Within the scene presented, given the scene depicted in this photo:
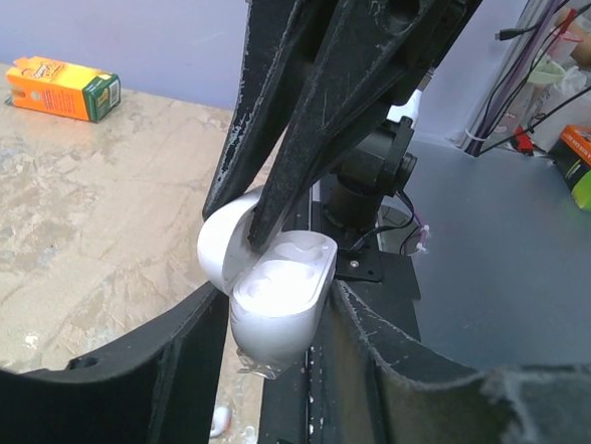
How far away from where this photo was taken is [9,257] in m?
0.371

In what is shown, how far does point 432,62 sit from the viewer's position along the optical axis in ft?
0.433

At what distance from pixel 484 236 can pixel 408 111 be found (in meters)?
0.248

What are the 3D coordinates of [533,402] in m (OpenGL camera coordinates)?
(0.020, -0.015, -0.032)

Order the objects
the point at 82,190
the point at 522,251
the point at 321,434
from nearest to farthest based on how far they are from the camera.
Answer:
1. the point at 321,434
2. the point at 82,190
3. the point at 522,251

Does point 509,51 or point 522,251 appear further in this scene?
point 509,51

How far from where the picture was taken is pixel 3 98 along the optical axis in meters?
0.558

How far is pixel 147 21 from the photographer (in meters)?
0.621

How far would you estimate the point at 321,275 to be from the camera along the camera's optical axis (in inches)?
4.69

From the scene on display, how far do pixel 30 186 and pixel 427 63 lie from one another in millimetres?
466

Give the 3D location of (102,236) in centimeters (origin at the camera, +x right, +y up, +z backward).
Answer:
(-20.4, -1.5, -41.3)

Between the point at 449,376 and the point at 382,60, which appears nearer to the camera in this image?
the point at 449,376

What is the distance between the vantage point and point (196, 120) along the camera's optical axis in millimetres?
622

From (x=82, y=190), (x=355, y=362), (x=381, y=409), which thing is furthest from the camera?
(x=82, y=190)

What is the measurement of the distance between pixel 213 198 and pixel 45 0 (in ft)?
2.287

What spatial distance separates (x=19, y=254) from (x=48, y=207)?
2.71 inches

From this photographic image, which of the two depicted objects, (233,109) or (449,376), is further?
(233,109)

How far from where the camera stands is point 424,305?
0.423 metres

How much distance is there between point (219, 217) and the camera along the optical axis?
11.2 centimetres

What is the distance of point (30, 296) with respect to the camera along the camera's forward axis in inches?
13.62

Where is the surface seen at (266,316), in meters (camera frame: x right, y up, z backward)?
(-0.007, -0.025, -0.102)

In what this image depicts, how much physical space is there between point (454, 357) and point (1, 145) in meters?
0.578

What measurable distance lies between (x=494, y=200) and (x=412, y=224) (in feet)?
0.607
